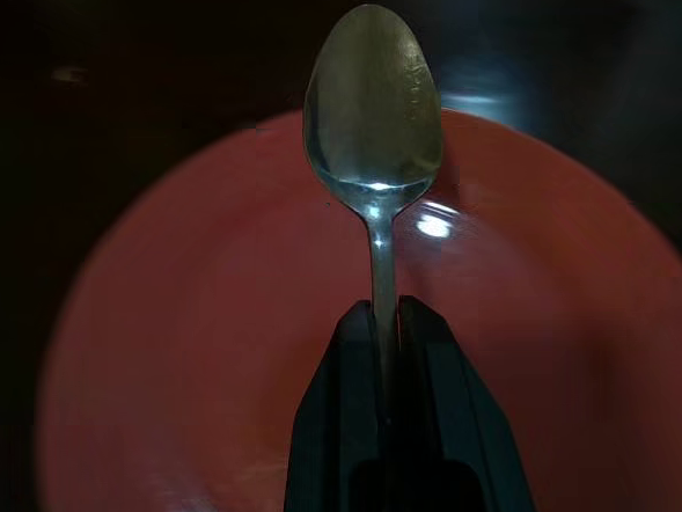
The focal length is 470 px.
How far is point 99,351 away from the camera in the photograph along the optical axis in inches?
5.98

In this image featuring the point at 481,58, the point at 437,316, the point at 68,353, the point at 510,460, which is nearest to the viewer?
the point at 510,460

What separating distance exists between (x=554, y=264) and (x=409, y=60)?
91 mm

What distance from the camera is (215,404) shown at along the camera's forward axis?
0.151 metres

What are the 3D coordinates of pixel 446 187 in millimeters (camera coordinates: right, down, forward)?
(40, -26, 179)

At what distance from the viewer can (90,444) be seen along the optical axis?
0.138 metres

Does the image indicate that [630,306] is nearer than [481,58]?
Yes

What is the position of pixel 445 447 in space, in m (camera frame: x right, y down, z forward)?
(0.015, 0.028, 0.068)

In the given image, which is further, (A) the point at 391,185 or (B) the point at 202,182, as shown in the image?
(B) the point at 202,182

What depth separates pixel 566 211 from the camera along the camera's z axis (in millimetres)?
169

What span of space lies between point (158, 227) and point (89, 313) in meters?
0.038

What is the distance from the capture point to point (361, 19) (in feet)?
0.404

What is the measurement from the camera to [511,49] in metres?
0.237

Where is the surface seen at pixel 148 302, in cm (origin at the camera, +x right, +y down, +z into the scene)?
(-6.8, 1.7, 16.4)

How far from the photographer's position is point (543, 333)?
0.159 meters

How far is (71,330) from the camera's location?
0.152 meters

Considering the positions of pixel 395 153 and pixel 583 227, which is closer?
pixel 395 153

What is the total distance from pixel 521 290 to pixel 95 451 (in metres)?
0.148

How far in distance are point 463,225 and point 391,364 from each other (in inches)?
3.82

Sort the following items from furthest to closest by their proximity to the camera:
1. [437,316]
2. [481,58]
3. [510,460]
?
[481,58]
[437,316]
[510,460]

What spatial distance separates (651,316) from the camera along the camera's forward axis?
147 mm

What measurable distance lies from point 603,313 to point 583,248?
0.92 inches

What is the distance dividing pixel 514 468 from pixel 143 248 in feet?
0.478
